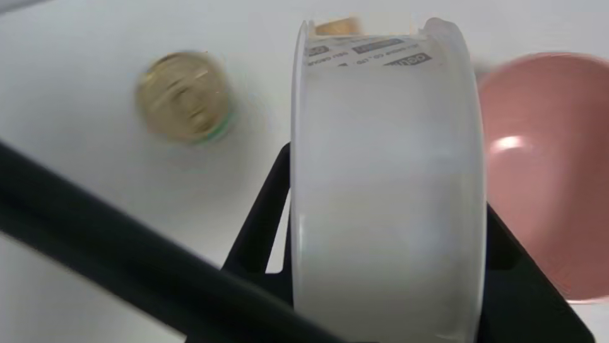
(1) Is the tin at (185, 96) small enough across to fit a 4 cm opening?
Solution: No
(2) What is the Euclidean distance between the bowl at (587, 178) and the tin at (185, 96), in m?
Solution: 0.296 m
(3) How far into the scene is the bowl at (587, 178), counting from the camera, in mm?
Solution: 291 mm
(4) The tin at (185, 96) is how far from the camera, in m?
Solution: 0.295 m
